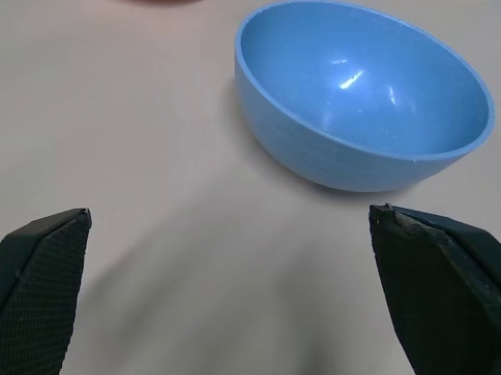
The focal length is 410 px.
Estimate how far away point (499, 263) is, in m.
0.07
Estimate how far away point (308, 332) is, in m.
0.16
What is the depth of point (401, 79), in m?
0.24
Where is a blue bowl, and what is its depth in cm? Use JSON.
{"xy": [363, 94], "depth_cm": 25.3}
